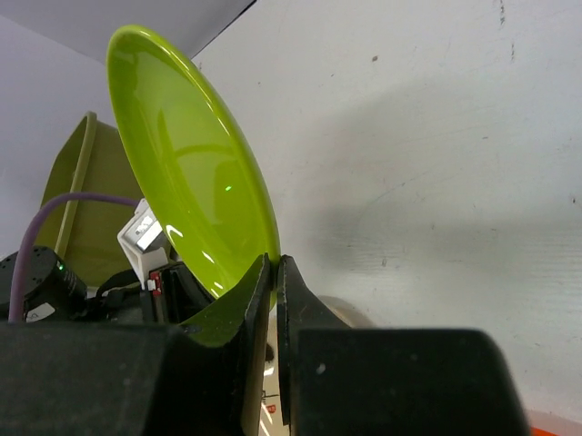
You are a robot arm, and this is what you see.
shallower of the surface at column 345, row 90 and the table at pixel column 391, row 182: table at pixel column 391, row 182
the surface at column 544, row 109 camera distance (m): 0.217
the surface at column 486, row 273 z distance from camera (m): 0.220
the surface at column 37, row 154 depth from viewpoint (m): 0.773
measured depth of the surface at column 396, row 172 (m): 0.289
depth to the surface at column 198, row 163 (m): 0.200
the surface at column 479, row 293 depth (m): 0.220
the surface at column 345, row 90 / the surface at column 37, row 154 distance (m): 0.738
